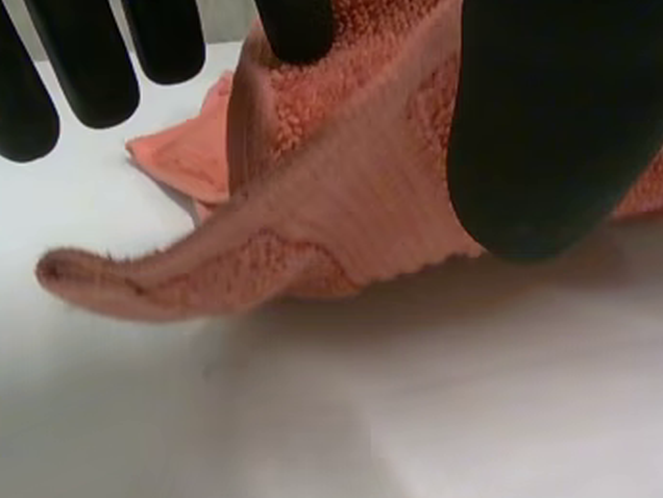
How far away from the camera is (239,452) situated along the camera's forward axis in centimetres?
17.8

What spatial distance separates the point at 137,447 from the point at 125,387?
2.2cm

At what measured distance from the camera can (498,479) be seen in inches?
6.85

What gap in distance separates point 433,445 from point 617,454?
0.04 metres

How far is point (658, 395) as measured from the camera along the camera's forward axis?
20.0 cm

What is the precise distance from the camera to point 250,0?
67.6cm

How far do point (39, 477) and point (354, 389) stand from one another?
79 millimetres

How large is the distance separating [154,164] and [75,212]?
46 mm

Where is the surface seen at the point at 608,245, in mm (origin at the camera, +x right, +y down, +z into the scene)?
(95, -2, 273)

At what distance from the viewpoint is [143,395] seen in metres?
0.19

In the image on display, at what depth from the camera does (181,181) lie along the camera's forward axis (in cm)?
31.2

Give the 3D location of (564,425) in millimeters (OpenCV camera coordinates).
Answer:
(55, 42, 189)

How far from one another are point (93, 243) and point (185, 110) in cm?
18.4

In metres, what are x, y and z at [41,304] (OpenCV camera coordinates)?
(-0.092, 0.018, 0.233)

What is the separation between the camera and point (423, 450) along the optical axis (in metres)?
0.18

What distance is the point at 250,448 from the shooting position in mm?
179

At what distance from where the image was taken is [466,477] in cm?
17.4
